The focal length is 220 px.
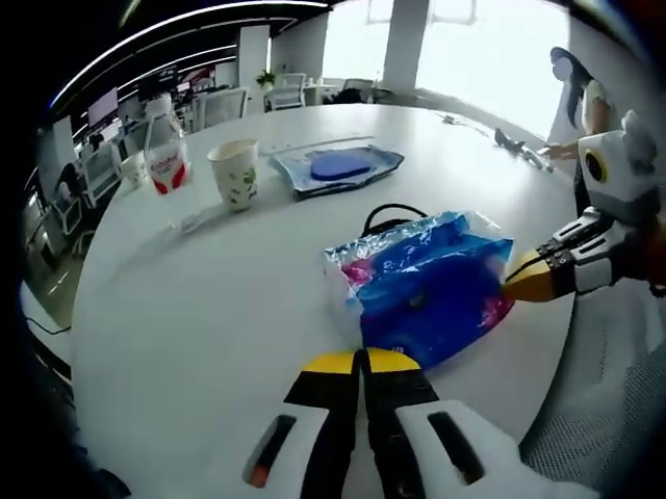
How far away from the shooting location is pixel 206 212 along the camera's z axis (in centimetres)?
25.5

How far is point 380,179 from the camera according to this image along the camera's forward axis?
34.4cm

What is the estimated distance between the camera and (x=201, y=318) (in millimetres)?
154

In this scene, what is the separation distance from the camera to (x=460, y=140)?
2.177 feet

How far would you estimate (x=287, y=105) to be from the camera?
2494 mm

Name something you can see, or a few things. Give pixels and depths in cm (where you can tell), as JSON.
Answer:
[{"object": "white table", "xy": [198, 312], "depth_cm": 15.8}, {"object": "printed paper cup", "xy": [235, 172], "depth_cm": 21.6}, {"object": "clear bag", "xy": [303, 171]}, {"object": "red label", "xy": [167, 156]}, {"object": "black cable", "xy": [390, 216]}]

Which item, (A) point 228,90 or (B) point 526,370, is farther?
(A) point 228,90

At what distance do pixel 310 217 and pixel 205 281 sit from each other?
0.141m

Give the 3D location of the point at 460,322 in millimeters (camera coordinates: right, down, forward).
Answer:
(76, 48, 140)

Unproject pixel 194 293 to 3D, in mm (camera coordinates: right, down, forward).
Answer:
(-155, 36, 169)

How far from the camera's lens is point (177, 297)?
0.163 metres

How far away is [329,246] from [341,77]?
417.3 centimetres

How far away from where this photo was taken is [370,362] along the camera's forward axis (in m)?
0.092

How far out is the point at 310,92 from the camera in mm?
2548

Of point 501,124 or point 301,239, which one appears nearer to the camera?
point 301,239

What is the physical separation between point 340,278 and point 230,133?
698 millimetres

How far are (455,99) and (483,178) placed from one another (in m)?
2.241

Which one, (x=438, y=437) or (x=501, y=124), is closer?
(x=438, y=437)
